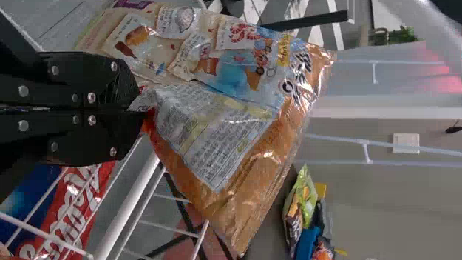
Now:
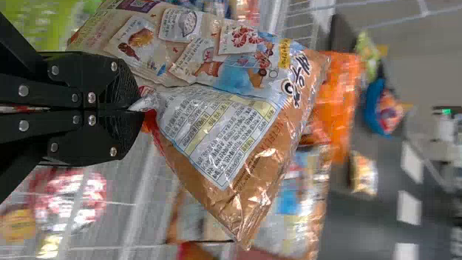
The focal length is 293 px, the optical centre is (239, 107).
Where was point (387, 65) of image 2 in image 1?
[326, 209]
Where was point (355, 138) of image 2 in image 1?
out of view
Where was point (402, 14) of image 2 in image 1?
[344, 155]
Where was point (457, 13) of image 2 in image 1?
[397, 168]
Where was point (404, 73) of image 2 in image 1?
[342, 220]
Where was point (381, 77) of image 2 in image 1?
[318, 224]
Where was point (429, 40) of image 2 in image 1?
[370, 190]
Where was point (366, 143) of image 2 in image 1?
out of view
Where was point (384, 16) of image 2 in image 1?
[327, 152]
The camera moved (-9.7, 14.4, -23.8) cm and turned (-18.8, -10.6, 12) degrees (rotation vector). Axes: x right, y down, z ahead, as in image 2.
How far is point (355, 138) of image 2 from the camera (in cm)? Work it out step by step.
In image 1: out of view, so can't triangulate
Estimated depth ≈ 143.2 cm
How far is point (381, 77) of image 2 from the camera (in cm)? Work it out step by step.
In image 1: (318, 224)
Lens distortion: small
With the camera's turn undone = (318, 224) rotated by (18.8, 10.6, -12) degrees = (386, 103)
Shift in y = 103 - 77 = 26 px
Pixels from centre = 103 - 107 = -4 px
Depth = (focal length * move down - pixels from centre * move ahead) / shift = (293 * 14.4 - (-4) * (-23.8)) / 26 = (4219.2 - 95.2) / 26 = 4124 / 26 = 158.6 cm
